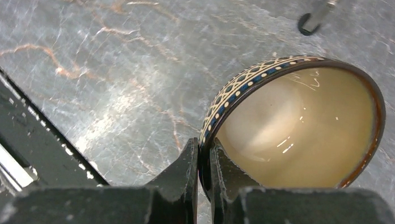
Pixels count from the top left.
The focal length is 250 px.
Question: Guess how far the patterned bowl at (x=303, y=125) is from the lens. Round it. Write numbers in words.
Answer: Sixteen centimetres

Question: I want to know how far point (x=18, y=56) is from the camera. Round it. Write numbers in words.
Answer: Twenty-seven centimetres

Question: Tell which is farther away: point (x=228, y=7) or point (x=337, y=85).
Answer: Point (x=228, y=7)

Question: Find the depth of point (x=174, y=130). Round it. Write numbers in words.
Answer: Twenty-six centimetres

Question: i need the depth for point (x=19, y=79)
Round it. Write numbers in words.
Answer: Twenty-seven centimetres

